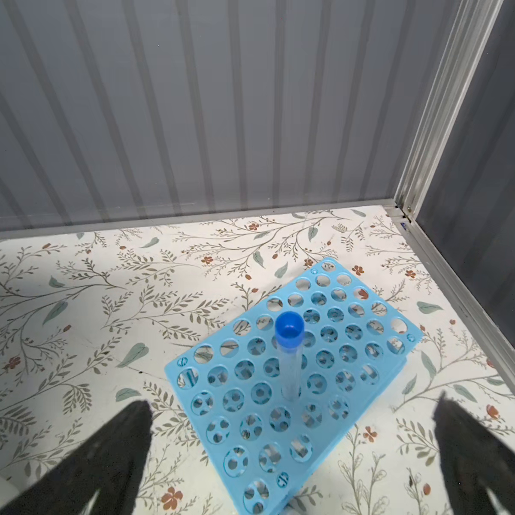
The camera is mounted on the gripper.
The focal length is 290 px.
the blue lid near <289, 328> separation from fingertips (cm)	5.9
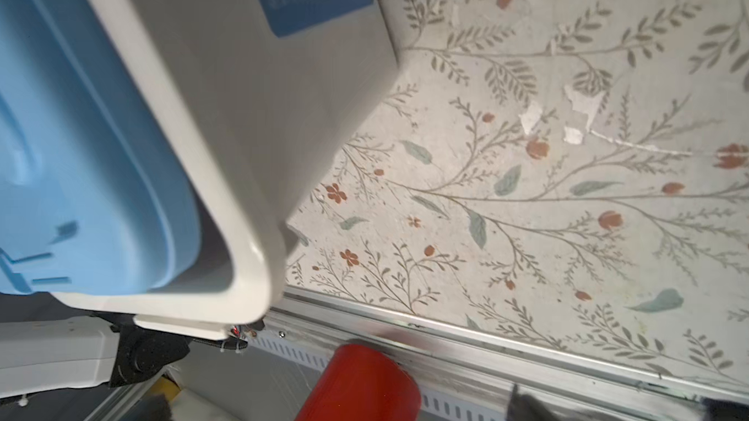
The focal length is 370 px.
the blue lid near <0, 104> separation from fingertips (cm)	11.3
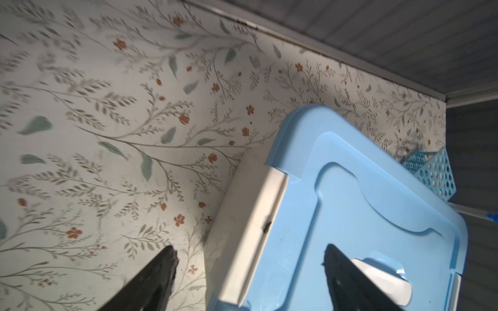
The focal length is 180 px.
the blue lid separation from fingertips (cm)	13.1
